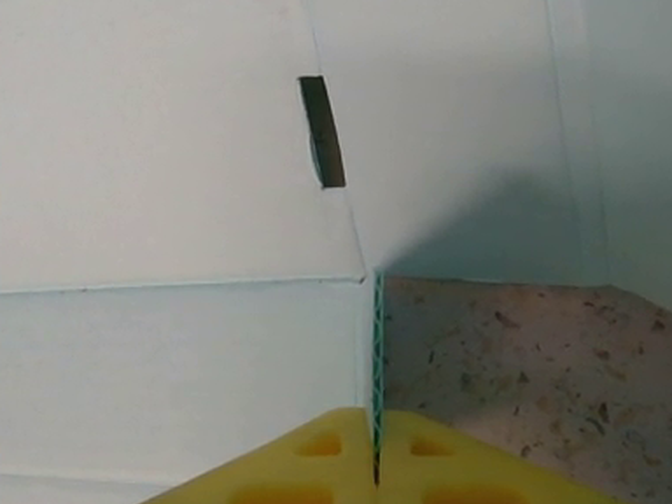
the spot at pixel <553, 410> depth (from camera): 0.115 m.
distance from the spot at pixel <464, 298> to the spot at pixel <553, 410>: 0.024 m.
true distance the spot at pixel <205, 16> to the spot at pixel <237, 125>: 0.020 m.
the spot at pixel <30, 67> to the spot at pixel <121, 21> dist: 0.024 m.
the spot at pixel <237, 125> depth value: 0.123 m.
